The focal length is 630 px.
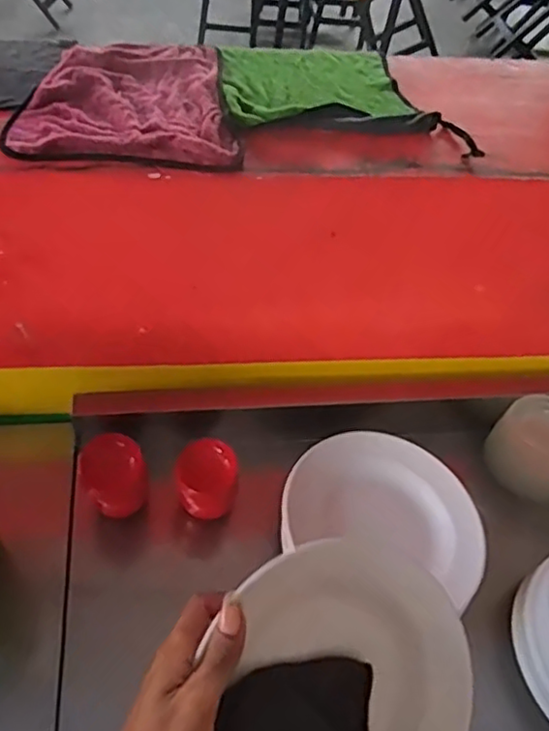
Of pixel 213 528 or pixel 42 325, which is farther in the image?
pixel 213 528

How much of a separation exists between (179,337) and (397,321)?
28.8 cm

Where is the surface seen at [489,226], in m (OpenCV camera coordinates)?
(0.242, -0.159, 0.720)

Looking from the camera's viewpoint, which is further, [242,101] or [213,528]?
[213,528]

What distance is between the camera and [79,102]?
0.63 meters

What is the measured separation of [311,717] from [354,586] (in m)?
0.09

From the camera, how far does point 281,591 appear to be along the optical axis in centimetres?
45.9

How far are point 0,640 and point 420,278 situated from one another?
0.66 meters

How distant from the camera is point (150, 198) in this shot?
1.999ft

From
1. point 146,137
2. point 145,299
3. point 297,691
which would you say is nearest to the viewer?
point 297,691

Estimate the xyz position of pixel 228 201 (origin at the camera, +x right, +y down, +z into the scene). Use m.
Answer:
(-0.047, -0.169, 0.631)

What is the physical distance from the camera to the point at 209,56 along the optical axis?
2.463ft

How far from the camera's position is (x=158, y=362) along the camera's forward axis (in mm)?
843

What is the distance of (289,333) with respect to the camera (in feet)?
2.76

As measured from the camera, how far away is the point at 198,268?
0.72 meters

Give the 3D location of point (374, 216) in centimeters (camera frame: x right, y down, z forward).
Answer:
(10.7, -16.2, 67.6)

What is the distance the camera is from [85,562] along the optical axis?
824 millimetres

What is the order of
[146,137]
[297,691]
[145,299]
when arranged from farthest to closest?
[145,299] → [146,137] → [297,691]

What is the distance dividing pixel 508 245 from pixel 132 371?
490 millimetres

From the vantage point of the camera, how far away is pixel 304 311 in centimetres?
80.9

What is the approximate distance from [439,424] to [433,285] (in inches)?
9.93

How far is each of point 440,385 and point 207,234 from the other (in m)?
0.43

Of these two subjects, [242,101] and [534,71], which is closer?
[242,101]
